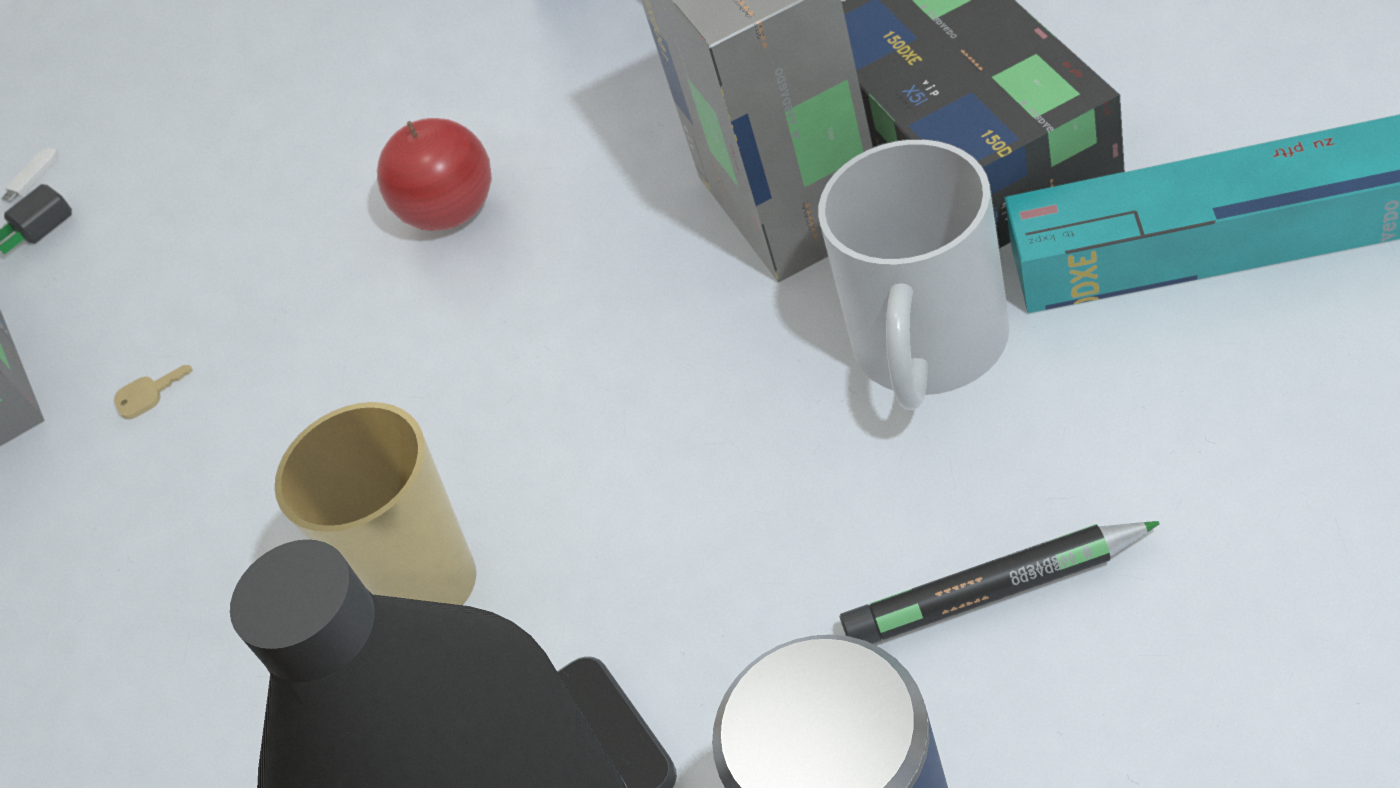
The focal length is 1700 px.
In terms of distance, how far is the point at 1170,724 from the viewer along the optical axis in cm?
66.0

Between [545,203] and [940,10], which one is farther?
[545,203]

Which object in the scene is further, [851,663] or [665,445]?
[665,445]

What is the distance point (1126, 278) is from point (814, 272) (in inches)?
6.09

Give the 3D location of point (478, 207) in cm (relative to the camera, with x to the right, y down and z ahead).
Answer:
(-12.0, -10.1, 92.0)

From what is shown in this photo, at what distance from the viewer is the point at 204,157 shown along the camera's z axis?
1.028m

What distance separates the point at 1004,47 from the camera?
834 millimetres

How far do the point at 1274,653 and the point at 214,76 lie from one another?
0.739 metres

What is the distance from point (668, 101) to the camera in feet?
3.147

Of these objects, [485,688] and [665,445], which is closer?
[485,688]

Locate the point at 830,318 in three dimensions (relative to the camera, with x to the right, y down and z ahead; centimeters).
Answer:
(6.4, -3.7, 83.0)

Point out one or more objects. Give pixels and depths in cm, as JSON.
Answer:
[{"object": "marker", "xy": [990, 581], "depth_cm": 70.0}, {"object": "cup", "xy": [363, 479], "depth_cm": 76.3}]

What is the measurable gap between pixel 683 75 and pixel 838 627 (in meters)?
0.278

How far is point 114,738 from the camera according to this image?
2.541 feet

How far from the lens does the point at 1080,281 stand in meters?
0.787

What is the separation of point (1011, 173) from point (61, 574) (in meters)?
0.505

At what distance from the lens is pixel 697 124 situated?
84.4 centimetres

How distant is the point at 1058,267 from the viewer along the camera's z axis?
77.9 centimetres
